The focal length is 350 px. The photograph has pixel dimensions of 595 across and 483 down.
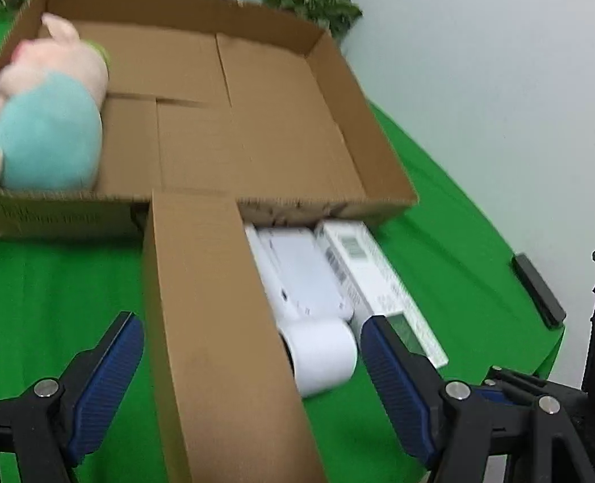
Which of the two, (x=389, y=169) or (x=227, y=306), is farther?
(x=389, y=169)

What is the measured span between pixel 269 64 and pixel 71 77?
1.155ft

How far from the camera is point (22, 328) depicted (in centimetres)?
18.1

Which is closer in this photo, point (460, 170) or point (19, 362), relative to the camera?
point (19, 362)

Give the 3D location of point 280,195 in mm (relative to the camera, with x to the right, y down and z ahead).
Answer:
(-19, -51, 388)

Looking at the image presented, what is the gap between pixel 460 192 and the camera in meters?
0.751

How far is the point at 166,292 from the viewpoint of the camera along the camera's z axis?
178 mm

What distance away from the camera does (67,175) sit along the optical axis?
192mm

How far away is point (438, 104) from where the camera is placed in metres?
0.821

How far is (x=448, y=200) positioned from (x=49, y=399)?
71.8 centimetres

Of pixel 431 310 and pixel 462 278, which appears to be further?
pixel 462 278

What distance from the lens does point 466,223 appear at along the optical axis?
0.626 metres

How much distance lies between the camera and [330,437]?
23.5 centimetres

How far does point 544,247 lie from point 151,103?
2.499 feet

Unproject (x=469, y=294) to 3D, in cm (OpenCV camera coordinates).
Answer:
(24.5, 7.7, 45.0)

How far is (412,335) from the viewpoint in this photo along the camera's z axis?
28.7 centimetres

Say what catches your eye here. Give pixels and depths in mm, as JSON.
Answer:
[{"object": "shallow brown cardboard box", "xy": [340, 80], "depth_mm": 503}, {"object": "pale blue shirt", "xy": [50, 125], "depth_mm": 177}, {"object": "small dark bar", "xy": [539, 290], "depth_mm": 544}]

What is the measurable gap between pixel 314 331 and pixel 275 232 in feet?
0.423
